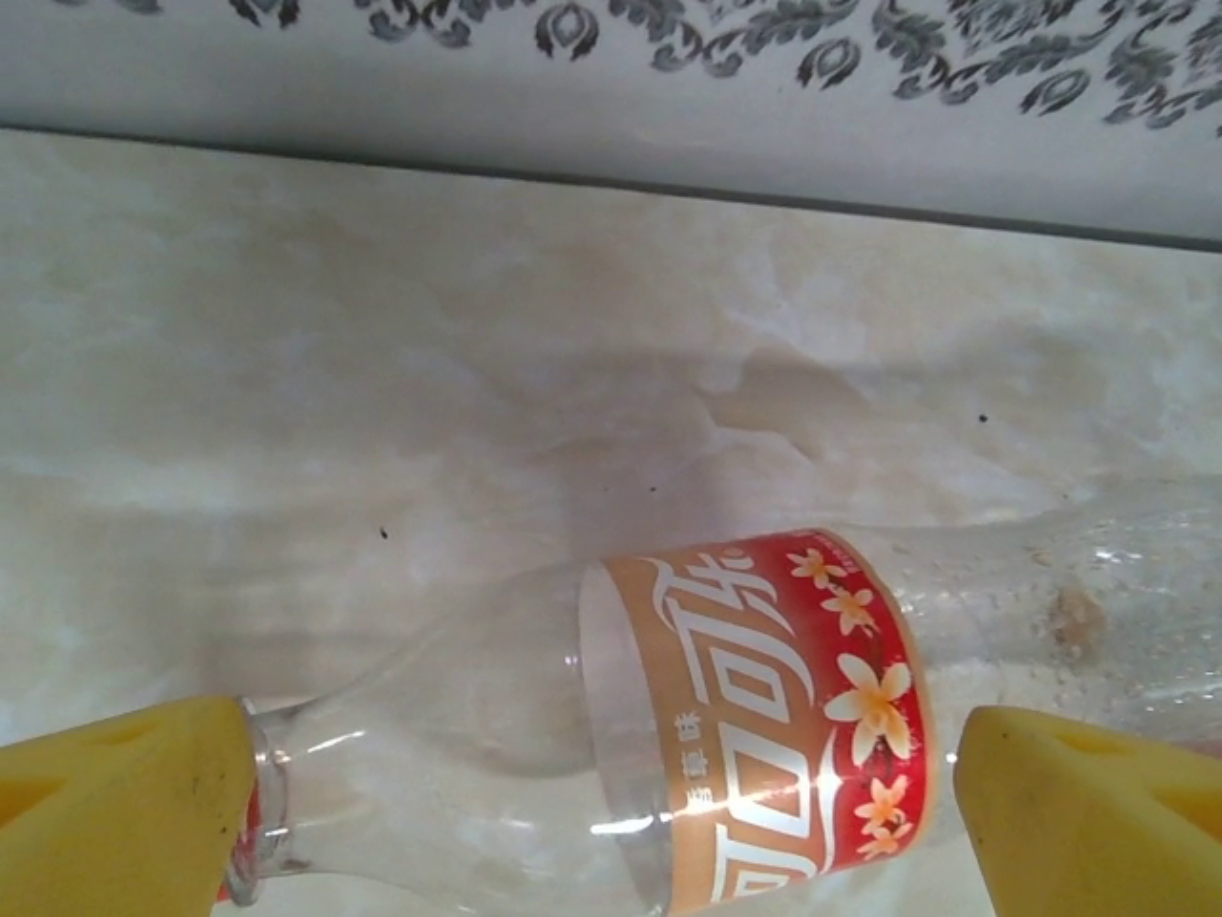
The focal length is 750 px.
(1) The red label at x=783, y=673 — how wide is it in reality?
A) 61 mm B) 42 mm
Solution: B
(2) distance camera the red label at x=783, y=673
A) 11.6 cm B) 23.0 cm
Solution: A
